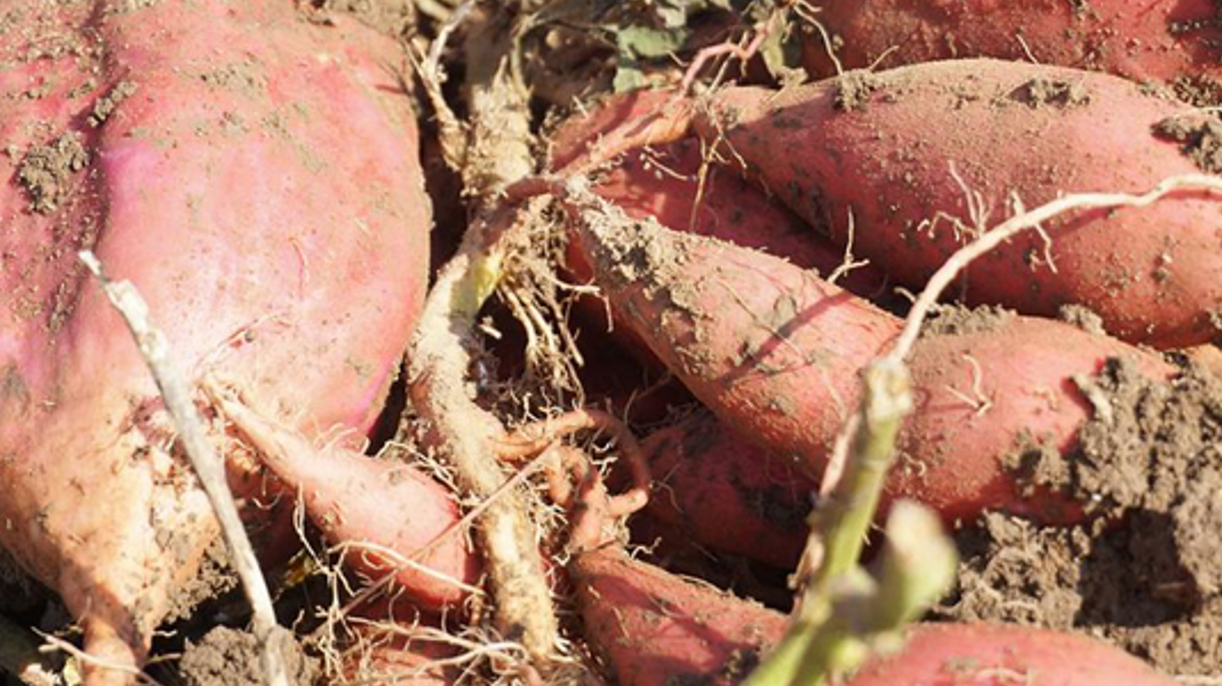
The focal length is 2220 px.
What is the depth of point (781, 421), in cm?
43.4
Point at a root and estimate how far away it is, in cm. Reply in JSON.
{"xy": [481, 435], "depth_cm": 46.4}
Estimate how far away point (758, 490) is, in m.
0.458
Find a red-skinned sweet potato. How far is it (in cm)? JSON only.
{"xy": [964, 405], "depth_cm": 41.7}
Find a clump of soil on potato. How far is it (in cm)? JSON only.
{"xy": [1184, 479], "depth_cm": 40.1}
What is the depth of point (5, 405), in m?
0.438
